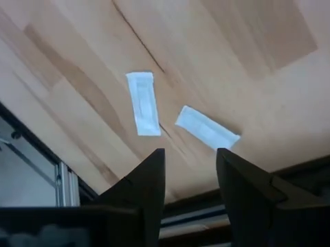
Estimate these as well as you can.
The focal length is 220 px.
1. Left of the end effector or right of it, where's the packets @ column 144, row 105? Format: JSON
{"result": "left"}
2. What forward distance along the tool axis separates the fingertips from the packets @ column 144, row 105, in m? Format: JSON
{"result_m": 0.087}
